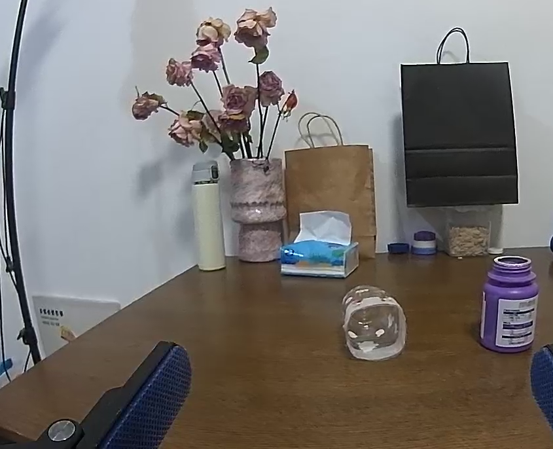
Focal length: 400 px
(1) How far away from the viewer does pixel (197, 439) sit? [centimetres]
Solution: Around 28.4 centimeters.
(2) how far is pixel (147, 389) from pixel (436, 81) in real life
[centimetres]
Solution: Around 86.3 centimeters.
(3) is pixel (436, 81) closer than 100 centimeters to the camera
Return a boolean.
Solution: True
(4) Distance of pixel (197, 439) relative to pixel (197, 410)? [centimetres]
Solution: Around 4.4 centimeters.
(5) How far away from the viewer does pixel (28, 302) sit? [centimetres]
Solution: Around 125.1 centimeters.
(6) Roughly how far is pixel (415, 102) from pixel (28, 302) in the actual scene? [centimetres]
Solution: Around 139.6 centimeters.
